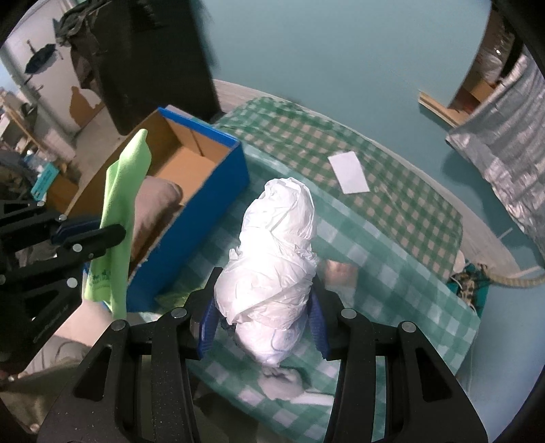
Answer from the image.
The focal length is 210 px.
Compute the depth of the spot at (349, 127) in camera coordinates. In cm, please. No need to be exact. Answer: approximately 77 centimeters
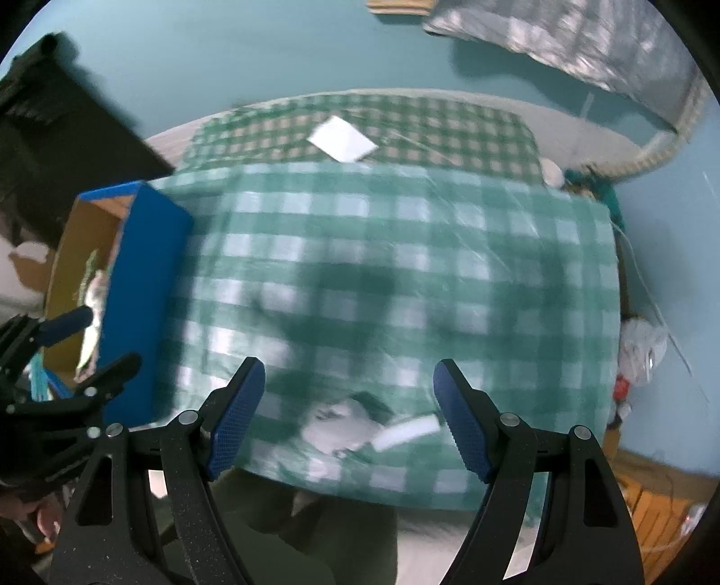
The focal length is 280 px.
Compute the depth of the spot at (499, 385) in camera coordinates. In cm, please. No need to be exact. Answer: approximately 24 centimeters
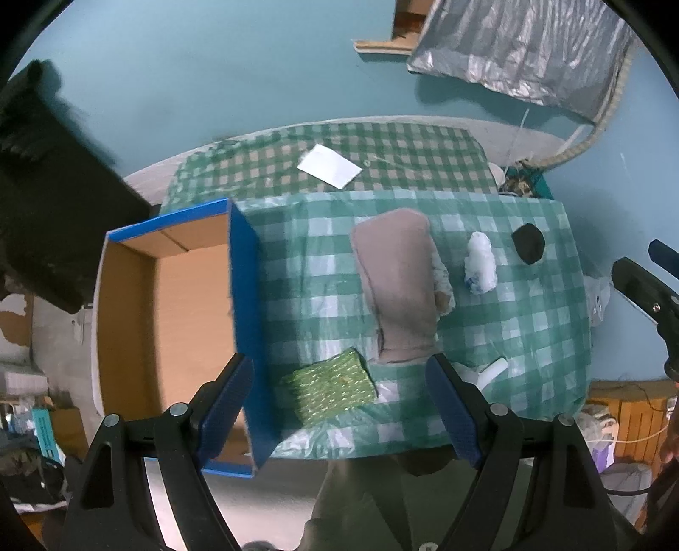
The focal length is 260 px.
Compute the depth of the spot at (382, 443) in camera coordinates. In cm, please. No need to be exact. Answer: approximately 30 centimeters
